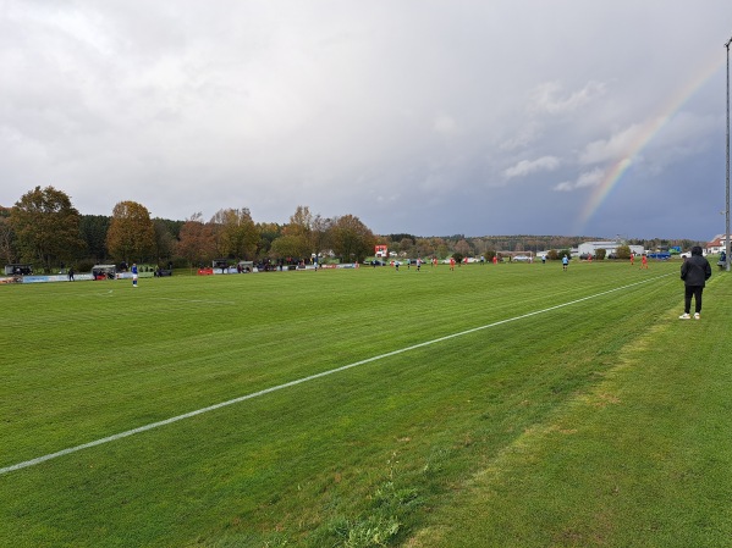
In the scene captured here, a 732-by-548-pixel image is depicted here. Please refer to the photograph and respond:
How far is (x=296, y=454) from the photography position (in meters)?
5.19

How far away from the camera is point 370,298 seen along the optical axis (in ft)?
78.8

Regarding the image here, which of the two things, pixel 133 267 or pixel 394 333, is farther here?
pixel 133 267

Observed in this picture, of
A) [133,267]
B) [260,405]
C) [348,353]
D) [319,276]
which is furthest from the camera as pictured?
[319,276]

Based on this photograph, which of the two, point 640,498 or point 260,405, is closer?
point 640,498

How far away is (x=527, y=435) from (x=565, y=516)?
5.41ft

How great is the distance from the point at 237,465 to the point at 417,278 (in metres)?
37.8

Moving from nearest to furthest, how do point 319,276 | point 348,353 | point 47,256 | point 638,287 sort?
point 348,353
point 638,287
point 319,276
point 47,256

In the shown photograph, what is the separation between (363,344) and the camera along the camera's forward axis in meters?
11.4

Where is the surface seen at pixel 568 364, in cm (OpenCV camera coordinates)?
(389, 174, 875)

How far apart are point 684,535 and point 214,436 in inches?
195

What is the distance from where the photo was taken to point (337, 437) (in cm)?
562

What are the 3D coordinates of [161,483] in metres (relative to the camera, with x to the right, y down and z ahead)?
(-2.08, 2.15, 4.66)

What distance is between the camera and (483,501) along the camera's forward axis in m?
3.79

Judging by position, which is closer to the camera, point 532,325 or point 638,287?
point 532,325

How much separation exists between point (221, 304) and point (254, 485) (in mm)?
18781

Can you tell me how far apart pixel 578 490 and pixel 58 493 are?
4905mm

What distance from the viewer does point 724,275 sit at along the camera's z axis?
30.8 metres

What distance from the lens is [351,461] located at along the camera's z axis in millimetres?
4913

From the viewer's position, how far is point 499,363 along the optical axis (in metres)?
9.24

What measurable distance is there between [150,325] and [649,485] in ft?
51.0

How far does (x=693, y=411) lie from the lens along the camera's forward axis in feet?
18.4

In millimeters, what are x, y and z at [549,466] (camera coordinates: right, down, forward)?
(1731, 1825, 4309)
